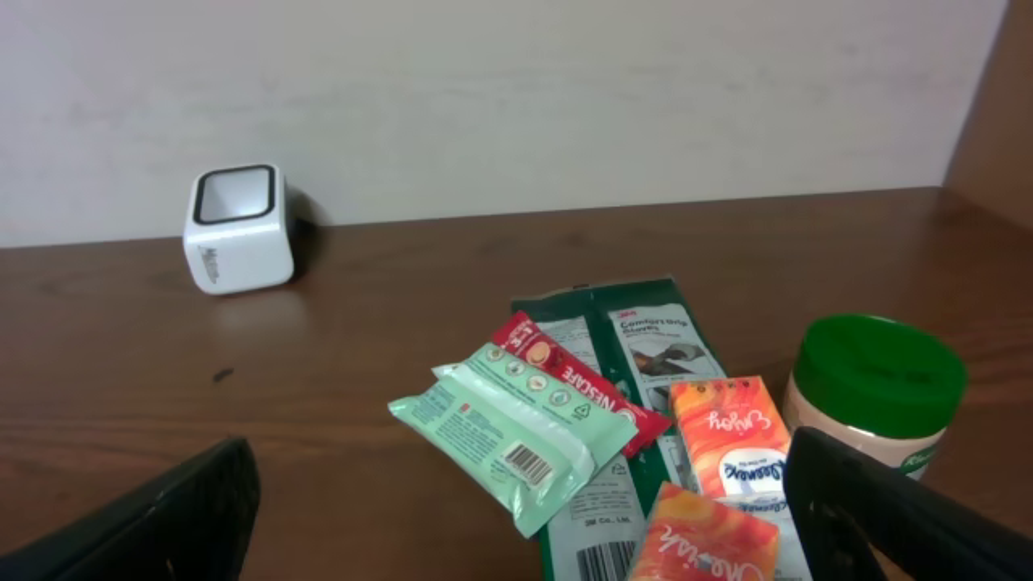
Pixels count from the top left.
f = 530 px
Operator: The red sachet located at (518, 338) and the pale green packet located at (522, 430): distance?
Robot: 0.099 m
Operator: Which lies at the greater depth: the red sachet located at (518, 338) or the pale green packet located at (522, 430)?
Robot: the red sachet
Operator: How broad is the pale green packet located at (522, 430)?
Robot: 0.074 m
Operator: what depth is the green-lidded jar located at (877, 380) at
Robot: 0.241 m
